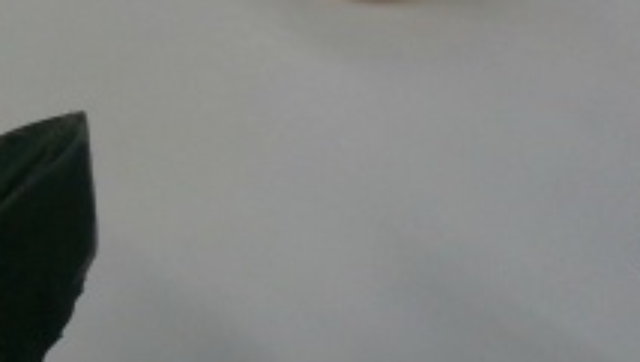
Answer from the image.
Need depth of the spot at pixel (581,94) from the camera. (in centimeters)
26.1
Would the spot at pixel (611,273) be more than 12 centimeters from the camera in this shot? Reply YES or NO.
YES
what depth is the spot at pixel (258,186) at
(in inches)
8.5
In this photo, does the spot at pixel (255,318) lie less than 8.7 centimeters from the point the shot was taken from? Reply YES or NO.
NO
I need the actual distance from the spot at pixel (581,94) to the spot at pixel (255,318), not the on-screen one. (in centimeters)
16.2
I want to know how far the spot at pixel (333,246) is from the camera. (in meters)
0.202
